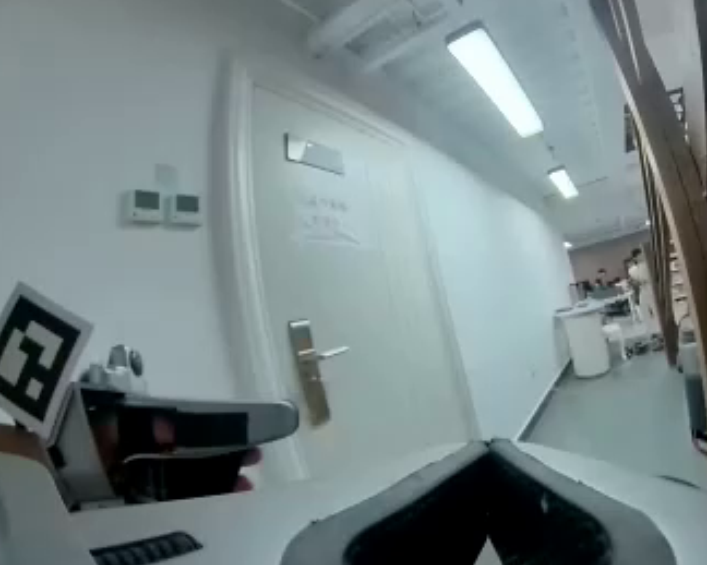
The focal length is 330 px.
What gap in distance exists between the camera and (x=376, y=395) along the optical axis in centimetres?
124.2

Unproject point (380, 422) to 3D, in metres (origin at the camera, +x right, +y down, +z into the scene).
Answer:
(0.081, 0.530, 1.223)

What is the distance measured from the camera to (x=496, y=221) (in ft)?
8.452

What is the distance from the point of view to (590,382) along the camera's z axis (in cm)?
258.1

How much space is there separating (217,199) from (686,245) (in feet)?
5.248

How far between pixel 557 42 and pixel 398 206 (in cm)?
150.8

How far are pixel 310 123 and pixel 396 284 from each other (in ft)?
2.546

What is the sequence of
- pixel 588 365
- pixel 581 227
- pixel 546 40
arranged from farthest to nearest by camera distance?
pixel 581 227 > pixel 588 365 > pixel 546 40

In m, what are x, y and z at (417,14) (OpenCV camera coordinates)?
(0.207, -1.310, 1.349)

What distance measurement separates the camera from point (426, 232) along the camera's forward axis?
5.694ft

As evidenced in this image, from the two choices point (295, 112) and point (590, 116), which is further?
point (590, 116)

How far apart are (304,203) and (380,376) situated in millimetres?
708

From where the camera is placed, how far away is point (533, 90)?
6.640 feet

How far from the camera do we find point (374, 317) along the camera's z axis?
1346 millimetres

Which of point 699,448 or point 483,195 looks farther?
point 483,195

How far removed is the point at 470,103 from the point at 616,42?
1.365 meters

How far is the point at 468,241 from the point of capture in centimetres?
208.3

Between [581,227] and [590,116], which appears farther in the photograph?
[581,227]

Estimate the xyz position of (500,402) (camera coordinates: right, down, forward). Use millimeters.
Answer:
(884, 779, 1861)

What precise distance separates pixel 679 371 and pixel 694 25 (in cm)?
289.4

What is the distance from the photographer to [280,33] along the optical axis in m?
1.311

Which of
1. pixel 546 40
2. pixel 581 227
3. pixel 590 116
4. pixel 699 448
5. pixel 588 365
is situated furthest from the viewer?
pixel 581 227

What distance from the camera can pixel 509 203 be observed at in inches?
116.00
